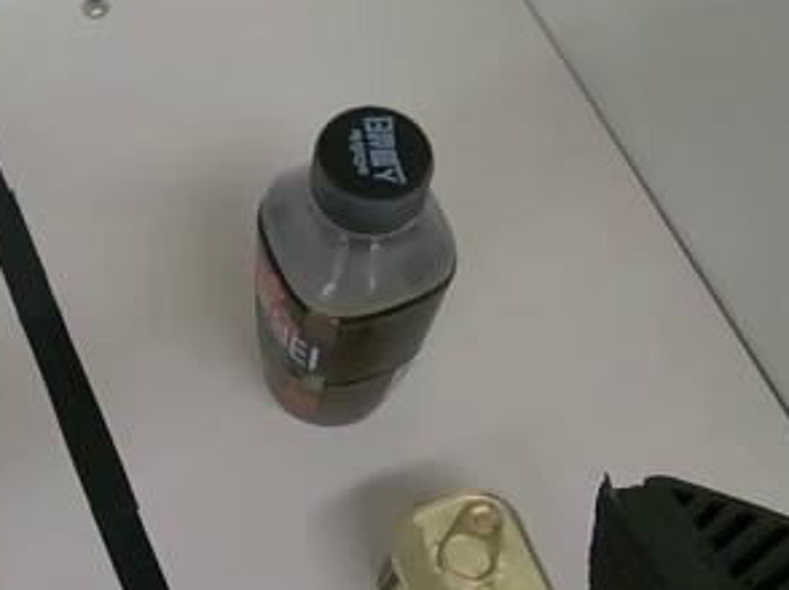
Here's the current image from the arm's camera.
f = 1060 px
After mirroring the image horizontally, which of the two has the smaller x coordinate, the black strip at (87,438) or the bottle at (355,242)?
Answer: The bottle
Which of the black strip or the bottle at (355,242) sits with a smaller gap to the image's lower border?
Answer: The black strip
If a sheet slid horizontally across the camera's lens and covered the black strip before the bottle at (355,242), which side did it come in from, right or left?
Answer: Left
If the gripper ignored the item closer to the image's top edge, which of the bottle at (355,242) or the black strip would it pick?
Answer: The black strip
